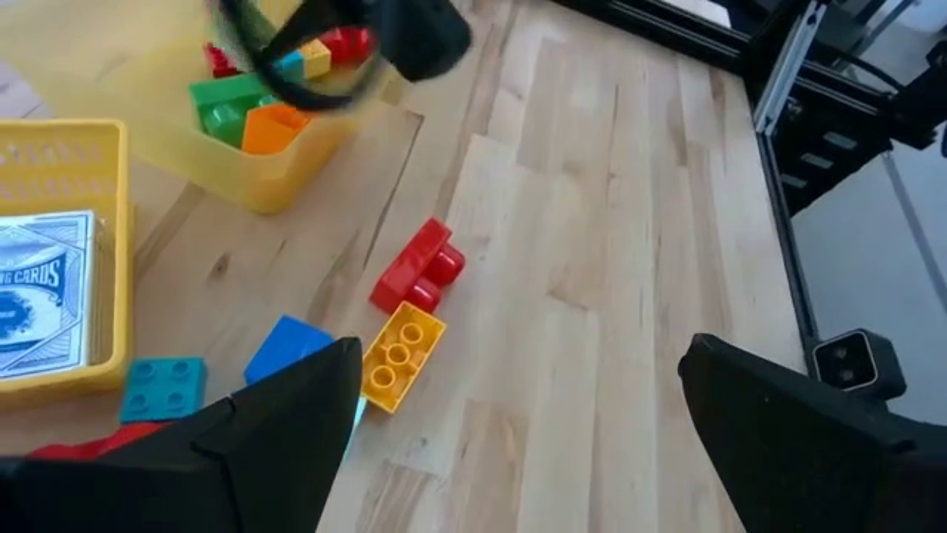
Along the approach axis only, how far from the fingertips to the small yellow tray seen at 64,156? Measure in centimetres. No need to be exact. 18 cm
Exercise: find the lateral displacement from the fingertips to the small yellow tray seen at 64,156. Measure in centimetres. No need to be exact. left 25 cm
